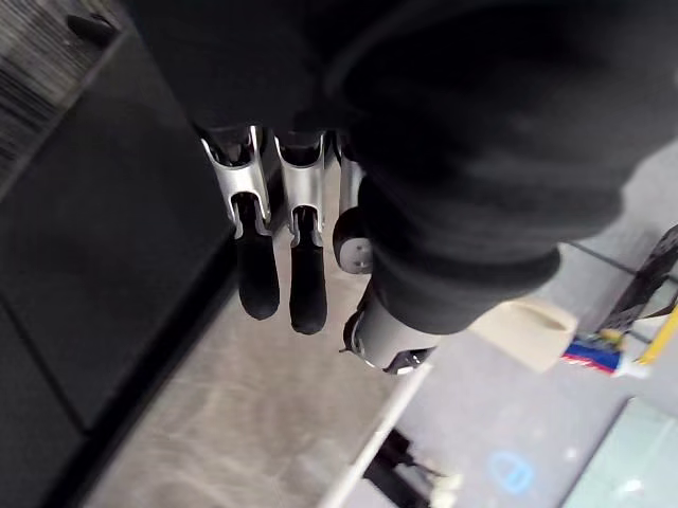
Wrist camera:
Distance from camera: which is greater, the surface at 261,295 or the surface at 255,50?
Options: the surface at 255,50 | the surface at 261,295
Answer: the surface at 261,295
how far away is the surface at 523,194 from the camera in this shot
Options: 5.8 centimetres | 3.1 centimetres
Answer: 5.8 centimetres
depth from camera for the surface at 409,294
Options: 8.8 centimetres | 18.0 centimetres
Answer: 8.8 centimetres
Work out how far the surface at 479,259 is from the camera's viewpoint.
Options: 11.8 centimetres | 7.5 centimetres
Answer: 7.5 centimetres
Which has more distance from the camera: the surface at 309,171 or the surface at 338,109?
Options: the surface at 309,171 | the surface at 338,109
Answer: the surface at 309,171
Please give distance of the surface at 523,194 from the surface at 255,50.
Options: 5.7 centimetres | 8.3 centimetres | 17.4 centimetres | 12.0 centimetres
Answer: 5.7 centimetres
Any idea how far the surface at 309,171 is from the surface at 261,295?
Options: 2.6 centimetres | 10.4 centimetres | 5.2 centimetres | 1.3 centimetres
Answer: 5.2 centimetres
